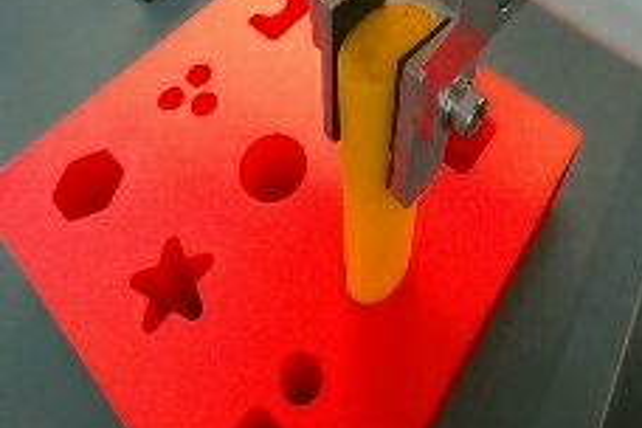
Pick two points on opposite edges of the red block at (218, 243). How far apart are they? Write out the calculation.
True size ≈ 23.4 cm
Opposite edges: (43, 140), (452, 382)
Size in pixels = √((452 - 43)² + (382 - 140)²) = 475 px
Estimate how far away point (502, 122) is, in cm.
24.4
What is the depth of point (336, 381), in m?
0.180
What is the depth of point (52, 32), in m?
0.361
